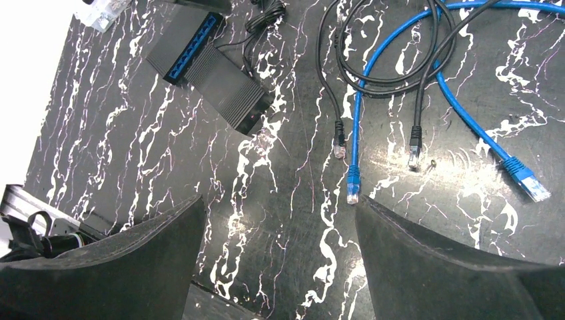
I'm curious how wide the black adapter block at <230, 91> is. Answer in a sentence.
The estimated width of the black adapter block at <230, 91> is 0.063 m.
